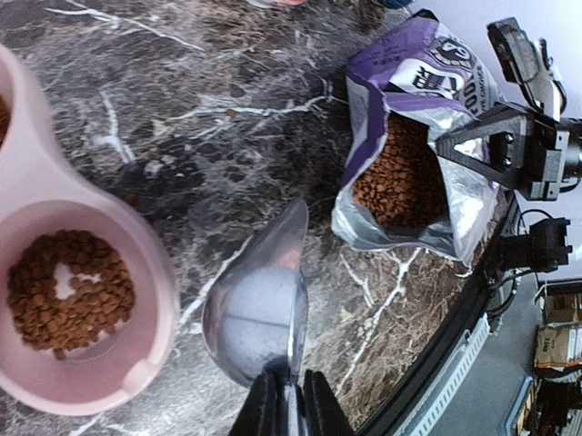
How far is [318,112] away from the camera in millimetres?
324

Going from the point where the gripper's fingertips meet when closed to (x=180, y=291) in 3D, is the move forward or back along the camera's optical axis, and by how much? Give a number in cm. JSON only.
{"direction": "forward", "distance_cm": 13.3}

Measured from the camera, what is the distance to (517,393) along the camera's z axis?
50.9 centimetres

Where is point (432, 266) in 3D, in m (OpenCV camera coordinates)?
(0.199, 0.064, 0.382)

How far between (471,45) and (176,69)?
63.2cm

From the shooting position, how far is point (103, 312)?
0.619ft

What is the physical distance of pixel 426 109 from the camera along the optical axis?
0.205 metres

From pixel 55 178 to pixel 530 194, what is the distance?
33.7cm

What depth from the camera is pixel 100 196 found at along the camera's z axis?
164 millimetres

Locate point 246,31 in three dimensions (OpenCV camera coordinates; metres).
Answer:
(-0.040, -0.204, 0.297)

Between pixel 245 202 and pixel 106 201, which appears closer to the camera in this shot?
pixel 106 201

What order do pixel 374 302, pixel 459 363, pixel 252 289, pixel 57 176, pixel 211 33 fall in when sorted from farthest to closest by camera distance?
pixel 459 363 → pixel 374 302 → pixel 211 33 → pixel 57 176 → pixel 252 289

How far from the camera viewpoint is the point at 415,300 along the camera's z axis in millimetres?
355

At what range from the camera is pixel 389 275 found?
1.107 feet

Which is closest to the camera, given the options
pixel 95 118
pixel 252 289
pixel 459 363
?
pixel 252 289

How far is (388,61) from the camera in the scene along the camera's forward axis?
27.5 centimetres

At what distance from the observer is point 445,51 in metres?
0.247

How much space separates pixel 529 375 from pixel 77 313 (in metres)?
0.929

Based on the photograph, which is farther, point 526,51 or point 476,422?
point 476,422

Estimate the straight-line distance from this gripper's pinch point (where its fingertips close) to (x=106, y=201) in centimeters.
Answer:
14.5

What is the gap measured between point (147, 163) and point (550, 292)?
931 millimetres

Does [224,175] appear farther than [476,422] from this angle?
No

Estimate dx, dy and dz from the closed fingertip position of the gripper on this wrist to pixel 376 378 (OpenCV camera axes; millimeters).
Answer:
(101, 123, 213)

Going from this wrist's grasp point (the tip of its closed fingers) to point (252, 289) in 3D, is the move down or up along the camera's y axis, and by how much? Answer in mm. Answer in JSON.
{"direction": "up", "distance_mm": 31}

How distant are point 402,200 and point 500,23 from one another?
202mm

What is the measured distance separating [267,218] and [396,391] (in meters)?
0.258

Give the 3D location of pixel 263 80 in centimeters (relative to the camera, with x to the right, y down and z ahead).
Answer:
(-2.0, -14.1, 29.5)
